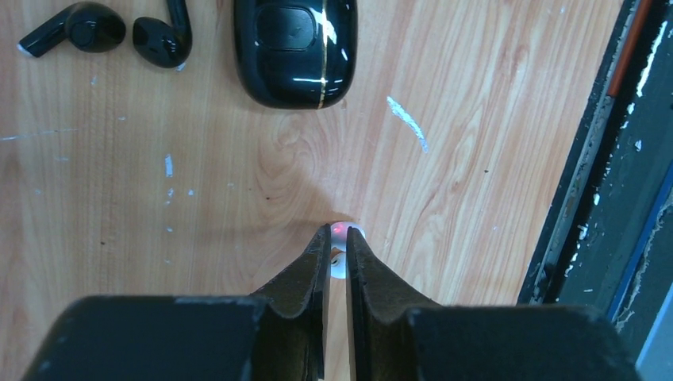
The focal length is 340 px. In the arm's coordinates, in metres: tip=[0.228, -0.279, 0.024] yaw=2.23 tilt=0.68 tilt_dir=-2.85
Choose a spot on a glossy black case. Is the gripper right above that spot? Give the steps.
Glossy black case: pixel (295, 36)
Spot straight below the gripper: (329, 221)
Error right in the image ≈ -0.018 m
Error up in the image ≈ 0.077 m
Image right, in the arm's axes = (cos(yaw), sin(yaw)) = (cos(2.23), sin(2.23)) = (-0.612, 0.790)
Image up, in the arm's axes = (-sin(yaw), cos(yaw)) = (-0.790, -0.612)
Move = error right × image right + error up × image up = -0.018 × (-0.612, 0.790) + 0.077 × (-0.790, -0.612) = (-0.050, -0.061) m
Target = tip + move = (0.228, -0.279) + (-0.050, -0.061) = (0.178, -0.340) m
Length of the move = √((-0.050)² + (-0.061)²) = 0.079 m
Lined up (within 0.02 m)? 0.079 ≥ 0.02, so no
